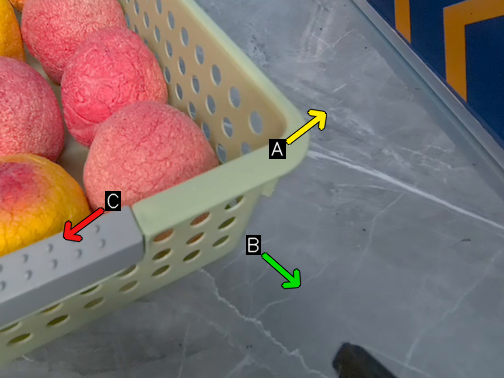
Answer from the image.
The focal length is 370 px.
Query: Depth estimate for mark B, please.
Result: 7.5 inches
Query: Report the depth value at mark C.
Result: 3.5 inches
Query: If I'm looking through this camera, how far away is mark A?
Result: 10.4 inches
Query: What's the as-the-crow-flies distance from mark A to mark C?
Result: 8.1 inches
